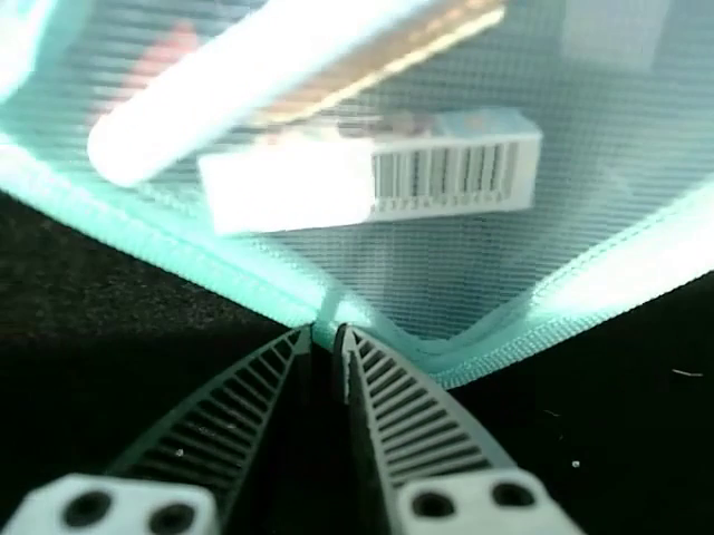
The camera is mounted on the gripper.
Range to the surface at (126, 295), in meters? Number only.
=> 0.133
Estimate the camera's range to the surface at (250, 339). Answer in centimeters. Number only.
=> 14.2
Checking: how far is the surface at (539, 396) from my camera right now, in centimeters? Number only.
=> 15.2
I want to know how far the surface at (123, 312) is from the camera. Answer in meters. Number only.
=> 0.136
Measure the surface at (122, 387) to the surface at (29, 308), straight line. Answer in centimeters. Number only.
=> 3.4
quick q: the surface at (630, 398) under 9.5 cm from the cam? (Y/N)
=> N.
